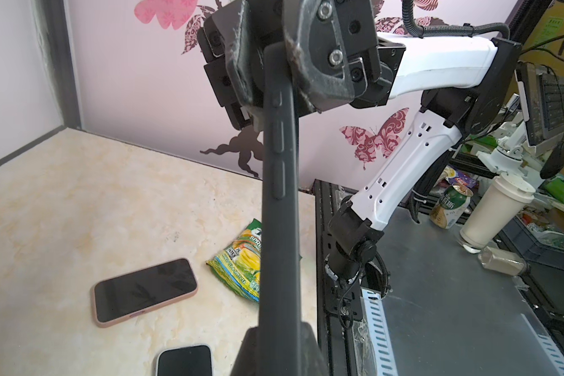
> Which way, left or right, should the yellow-green snack packet be dragged across the image to reach the phone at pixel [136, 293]?
left
> Is the phone narrower than 10 centimeters or not?
yes
